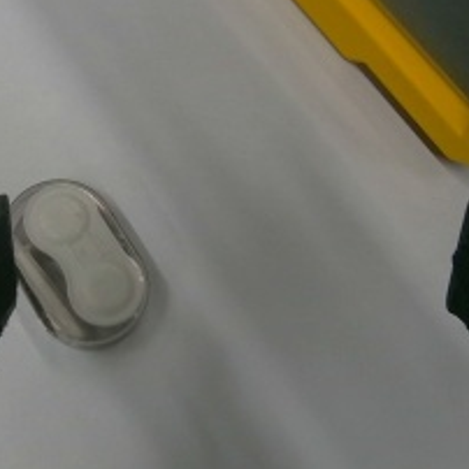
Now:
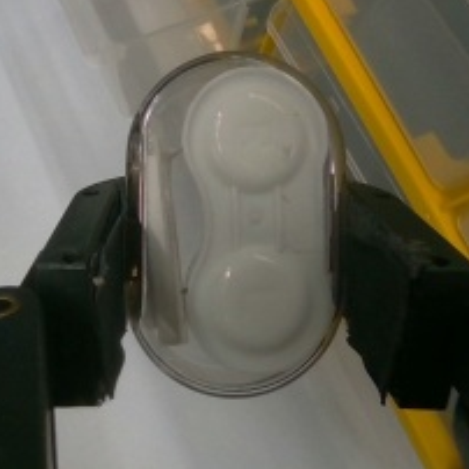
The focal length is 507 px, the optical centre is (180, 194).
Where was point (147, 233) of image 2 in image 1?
moved
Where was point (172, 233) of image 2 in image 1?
moved
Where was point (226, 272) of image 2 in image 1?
moved
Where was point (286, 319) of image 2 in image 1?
moved
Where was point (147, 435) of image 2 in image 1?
[105, 157]
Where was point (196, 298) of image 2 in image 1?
moved
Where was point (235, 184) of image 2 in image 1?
moved
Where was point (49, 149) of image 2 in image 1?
out of view
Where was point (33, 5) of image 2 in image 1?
out of view
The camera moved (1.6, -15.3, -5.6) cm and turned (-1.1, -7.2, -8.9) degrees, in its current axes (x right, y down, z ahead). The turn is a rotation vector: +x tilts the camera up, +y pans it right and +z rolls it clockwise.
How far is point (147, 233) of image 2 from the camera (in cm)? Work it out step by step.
Same point in image 1: it moved, so can't triangulate
Depth ≈ 8.4 cm
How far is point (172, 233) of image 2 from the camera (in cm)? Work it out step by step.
Same point in image 1: it moved, so can't triangulate
Depth ≈ 8.3 cm
